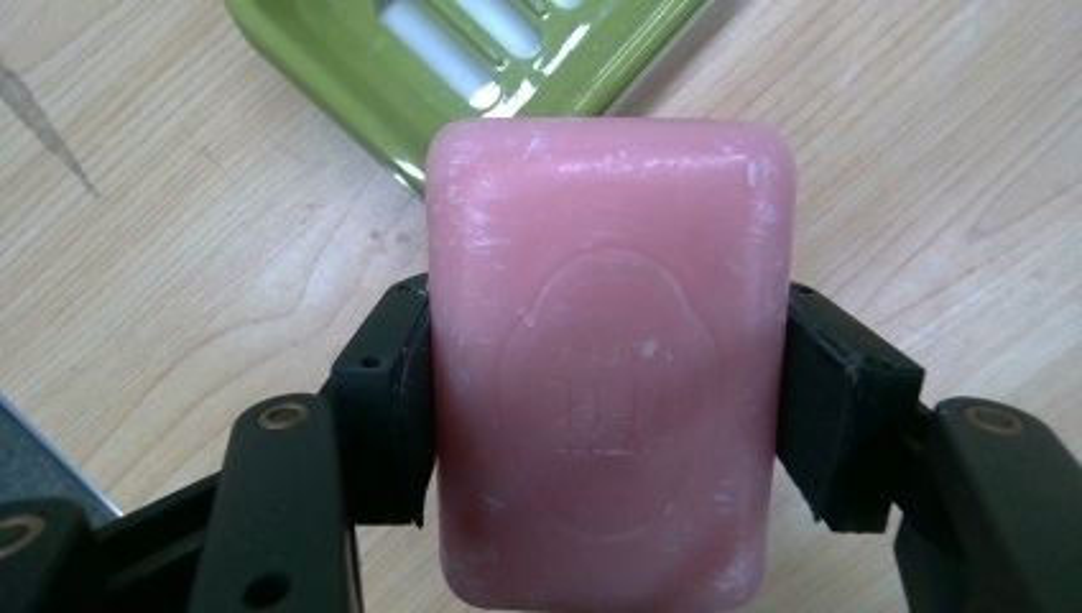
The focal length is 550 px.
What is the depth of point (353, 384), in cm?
7.3
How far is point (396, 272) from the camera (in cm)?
16.8
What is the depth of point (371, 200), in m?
0.165
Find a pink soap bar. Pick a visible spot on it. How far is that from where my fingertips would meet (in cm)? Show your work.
Where the fingertips would meet: pixel (591, 338), depth ~ 11.2 cm
Pink soap bar: pixel (611, 223), depth ~ 7.6 cm
Forward = object depth - fingertip depth = 7.6 - 11.2 = -3.6 cm
Right of the fingertips ~ -0.1 cm
Down from the fingertips ~ -1.8 cm
Distance = sqrt(forward**2 + right**2 + down**2) = sqrt((-3.6)**2 + (-0.1)**2 + (-1.8)**2) = 4.0 cm
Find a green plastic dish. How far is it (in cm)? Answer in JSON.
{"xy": [595, 44], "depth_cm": 15.1}
